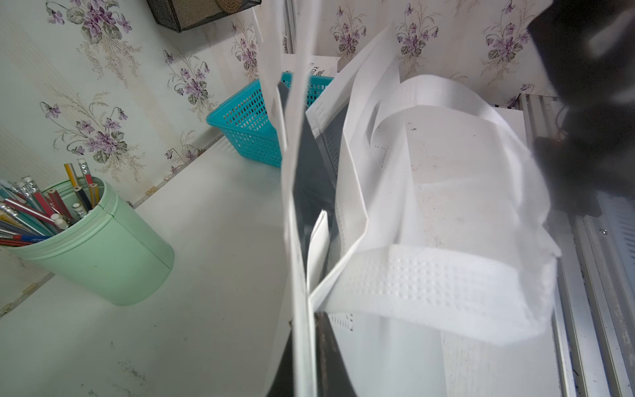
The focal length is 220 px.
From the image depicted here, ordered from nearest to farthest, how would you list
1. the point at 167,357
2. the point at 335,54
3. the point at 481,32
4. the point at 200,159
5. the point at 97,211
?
the point at 97,211, the point at 167,357, the point at 200,159, the point at 481,32, the point at 335,54

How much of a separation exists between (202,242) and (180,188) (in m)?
0.166

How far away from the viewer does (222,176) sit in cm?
50.8

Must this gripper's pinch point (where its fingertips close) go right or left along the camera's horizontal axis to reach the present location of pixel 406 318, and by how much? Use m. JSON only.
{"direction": "right", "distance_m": 0.029}

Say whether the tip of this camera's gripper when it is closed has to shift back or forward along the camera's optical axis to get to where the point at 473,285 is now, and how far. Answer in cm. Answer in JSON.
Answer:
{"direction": "back", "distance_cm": 2.7}

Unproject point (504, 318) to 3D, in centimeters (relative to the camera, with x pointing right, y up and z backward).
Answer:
(5.6, -3.4, -6.6)

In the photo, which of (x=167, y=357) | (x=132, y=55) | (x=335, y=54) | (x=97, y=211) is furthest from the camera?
(x=335, y=54)

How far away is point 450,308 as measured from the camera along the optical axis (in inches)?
2.64

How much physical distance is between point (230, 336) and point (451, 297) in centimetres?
31.5

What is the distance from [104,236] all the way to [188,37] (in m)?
0.476

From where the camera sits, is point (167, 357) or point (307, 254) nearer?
point (307, 254)

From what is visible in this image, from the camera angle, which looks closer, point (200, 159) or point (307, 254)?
point (307, 254)

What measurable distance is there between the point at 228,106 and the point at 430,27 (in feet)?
1.993

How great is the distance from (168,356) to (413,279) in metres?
0.355

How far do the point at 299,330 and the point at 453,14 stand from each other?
825 mm

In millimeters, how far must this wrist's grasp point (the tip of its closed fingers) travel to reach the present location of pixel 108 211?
303

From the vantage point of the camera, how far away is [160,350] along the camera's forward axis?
0.295 metres

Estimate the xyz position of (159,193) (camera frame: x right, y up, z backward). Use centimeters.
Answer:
(-34.0, 0.5, -49.1)

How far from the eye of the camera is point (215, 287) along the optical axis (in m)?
0.344

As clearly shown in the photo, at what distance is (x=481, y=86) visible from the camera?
67.5 cm

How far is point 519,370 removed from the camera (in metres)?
0.256

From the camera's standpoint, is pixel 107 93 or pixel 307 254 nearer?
pixel 307 254

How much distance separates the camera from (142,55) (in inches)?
17.92

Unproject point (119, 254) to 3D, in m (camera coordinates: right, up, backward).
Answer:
(-0.250, -0.071, -0.287)

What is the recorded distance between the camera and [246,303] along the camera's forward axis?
0.325m

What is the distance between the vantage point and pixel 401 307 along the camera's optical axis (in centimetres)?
7.1

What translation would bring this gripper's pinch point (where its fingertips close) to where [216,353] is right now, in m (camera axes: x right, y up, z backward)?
(-0.126, -0.141, -0.193)
